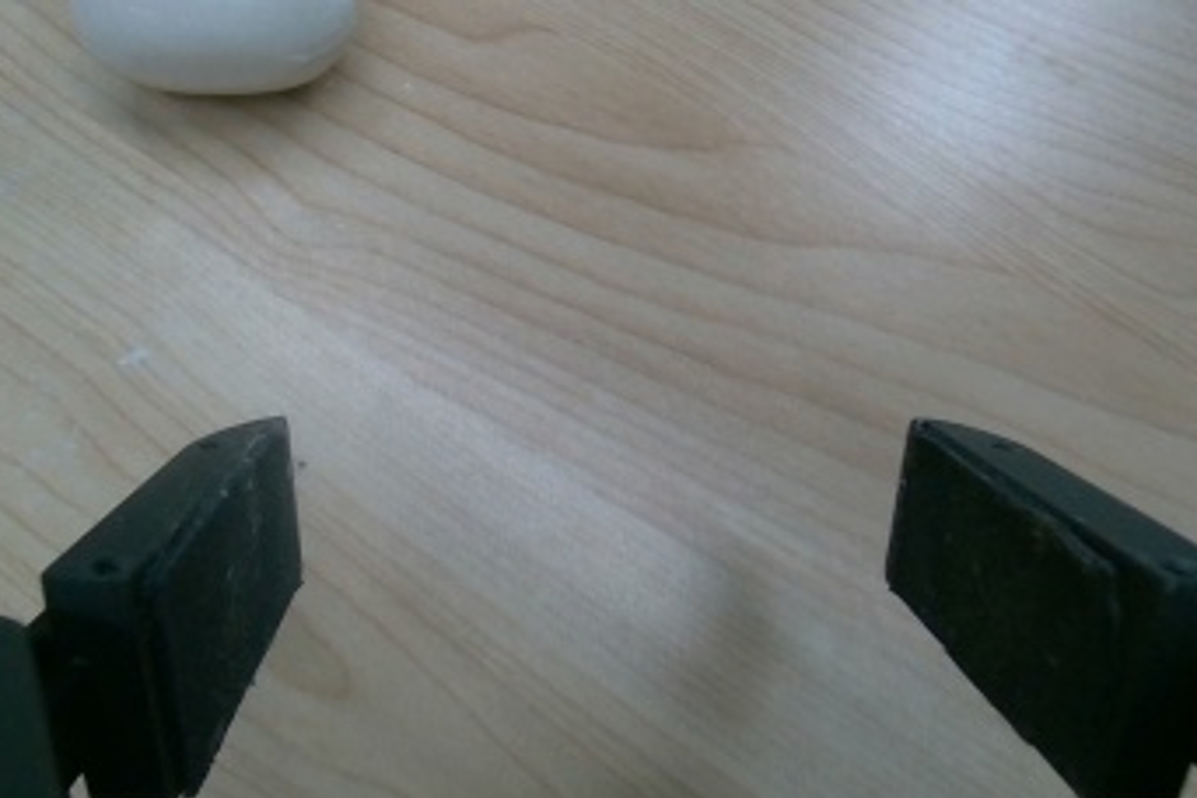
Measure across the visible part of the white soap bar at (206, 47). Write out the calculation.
Physical size ≈ 4.6 cm
Edge pixels: (85, 47), (344, 47)
Apparent size = 344 - 85 = 259 px
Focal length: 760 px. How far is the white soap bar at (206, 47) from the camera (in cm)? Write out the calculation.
Distance = focal length × physical size / apparent size = 760 × 4.6 / 259 = 13.5 cm
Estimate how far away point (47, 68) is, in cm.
15.4
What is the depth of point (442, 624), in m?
0.12
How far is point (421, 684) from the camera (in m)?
0.12
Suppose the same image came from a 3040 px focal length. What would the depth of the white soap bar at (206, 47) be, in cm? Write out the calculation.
Distance = focal length × physical size / apparent size = 3040 × 4.6 / 259 = 54.0 cm
